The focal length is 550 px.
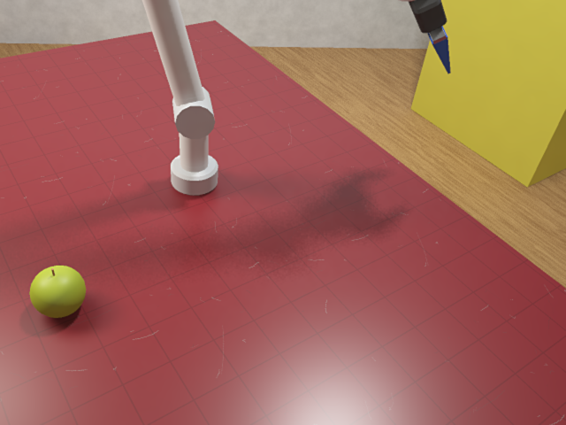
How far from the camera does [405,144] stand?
216.9 cm

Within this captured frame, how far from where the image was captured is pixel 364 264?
0.752 metres

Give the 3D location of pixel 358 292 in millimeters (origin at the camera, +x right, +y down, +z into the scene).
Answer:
(97, 103, 713)

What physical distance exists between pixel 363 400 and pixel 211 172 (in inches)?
15.43

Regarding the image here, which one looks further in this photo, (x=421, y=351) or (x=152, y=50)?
(x=152, y=50)

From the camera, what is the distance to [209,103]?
29.85 inches

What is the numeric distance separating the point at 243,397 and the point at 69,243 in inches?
12.63

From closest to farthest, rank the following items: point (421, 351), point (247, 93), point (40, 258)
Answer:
point (421, 351) < point (40, 258) < point (247, 93)

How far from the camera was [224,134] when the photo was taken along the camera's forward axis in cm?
95.6

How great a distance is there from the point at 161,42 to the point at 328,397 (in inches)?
18.07

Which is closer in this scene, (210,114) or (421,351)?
(421,351)

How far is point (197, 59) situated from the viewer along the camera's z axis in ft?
3.783

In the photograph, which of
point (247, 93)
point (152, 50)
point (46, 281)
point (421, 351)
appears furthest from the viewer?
point (152, 50)

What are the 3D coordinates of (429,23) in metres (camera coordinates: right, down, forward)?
(0.181, -0.233, 0.684)

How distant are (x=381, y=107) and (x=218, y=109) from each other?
4.860ft

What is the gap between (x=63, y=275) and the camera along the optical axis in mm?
620

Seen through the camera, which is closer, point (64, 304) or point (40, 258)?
point (64, 304)

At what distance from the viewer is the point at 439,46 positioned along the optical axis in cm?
70.3

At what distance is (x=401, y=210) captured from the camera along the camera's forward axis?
84.5cm

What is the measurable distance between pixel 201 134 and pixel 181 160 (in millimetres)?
68

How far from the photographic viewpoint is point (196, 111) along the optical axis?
735 mm

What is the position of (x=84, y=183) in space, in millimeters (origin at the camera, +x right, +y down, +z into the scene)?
(-295, -43, 824)

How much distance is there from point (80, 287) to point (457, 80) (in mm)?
1847
